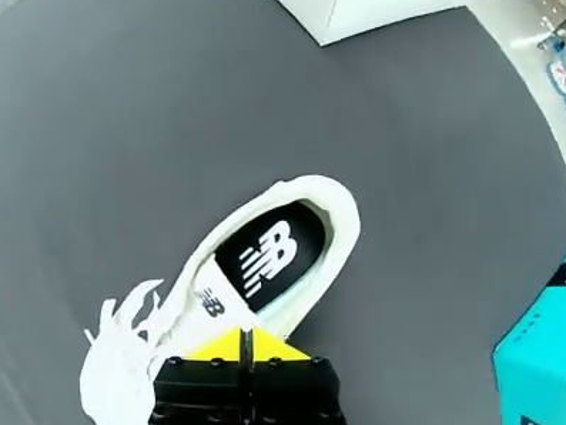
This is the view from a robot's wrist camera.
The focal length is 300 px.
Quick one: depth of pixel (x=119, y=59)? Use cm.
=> It's about 27.8 cm away.
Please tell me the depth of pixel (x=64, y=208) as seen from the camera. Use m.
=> I'd say 0.249 m.
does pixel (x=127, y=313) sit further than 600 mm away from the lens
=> Nope
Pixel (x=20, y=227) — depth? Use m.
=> It's 0.241 m away.
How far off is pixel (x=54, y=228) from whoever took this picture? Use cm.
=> Its depth is about 24.5 cm.
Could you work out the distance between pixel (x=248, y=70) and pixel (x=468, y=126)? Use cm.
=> I'd say 26.1 cm.
